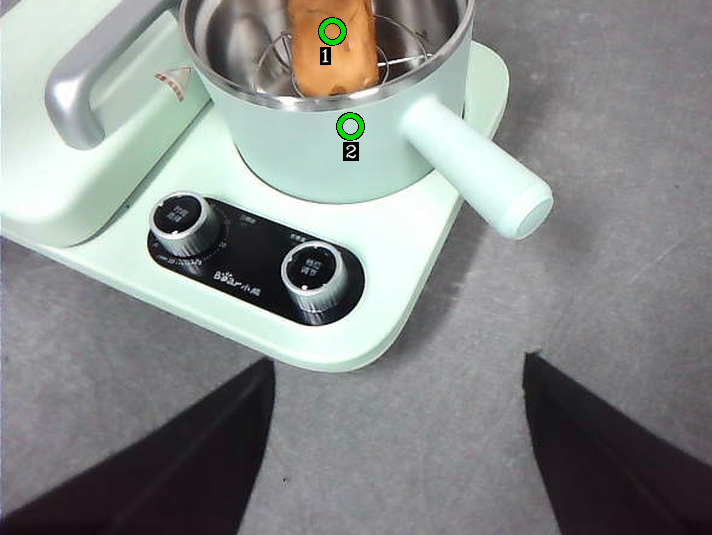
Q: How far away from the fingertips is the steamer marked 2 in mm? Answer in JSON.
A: {"estimate_mm": 172}
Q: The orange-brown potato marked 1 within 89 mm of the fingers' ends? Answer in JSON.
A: {"estimate": false}
